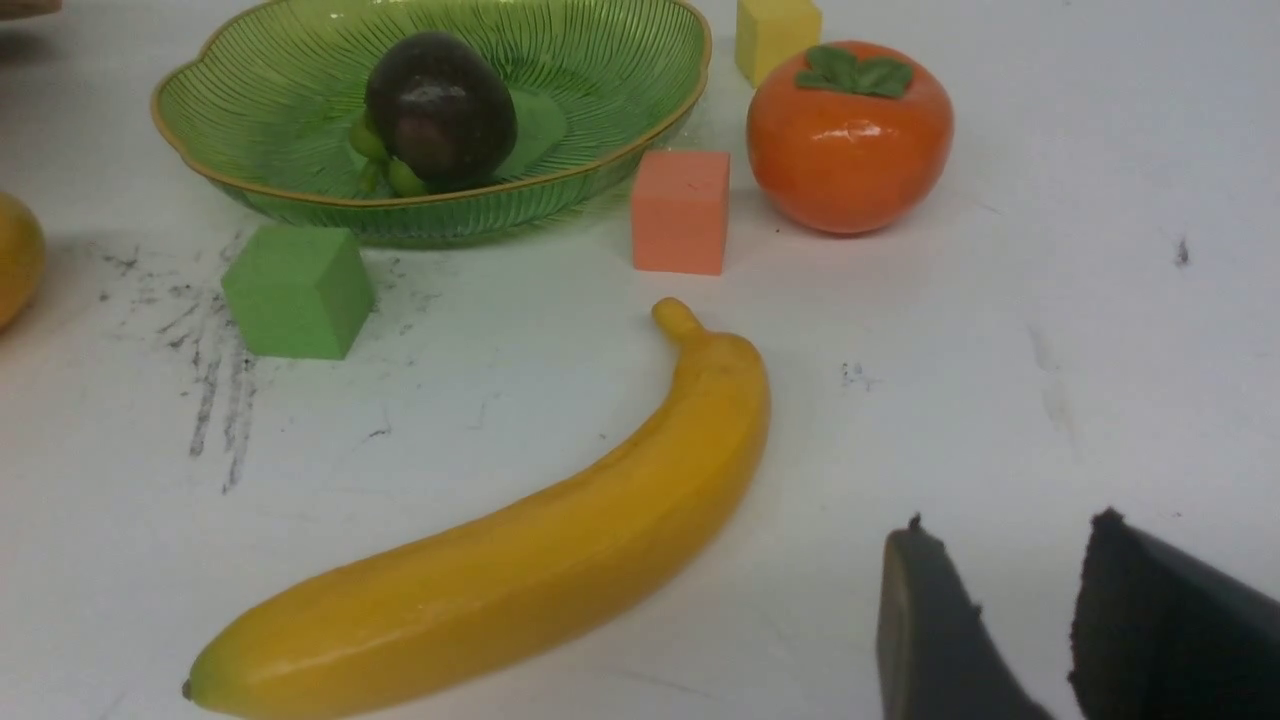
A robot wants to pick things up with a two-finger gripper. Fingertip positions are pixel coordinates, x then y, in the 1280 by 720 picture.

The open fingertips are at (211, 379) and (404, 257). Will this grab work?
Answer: No

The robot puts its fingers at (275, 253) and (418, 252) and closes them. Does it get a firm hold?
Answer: No

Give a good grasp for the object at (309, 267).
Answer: [[199, 321], [411, 319]]

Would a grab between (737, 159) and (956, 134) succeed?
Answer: Yes

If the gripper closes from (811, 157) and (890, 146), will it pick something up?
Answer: No

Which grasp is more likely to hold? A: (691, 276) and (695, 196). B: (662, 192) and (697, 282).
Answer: A

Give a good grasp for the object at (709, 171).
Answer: [[615, 242], [746, 244]]

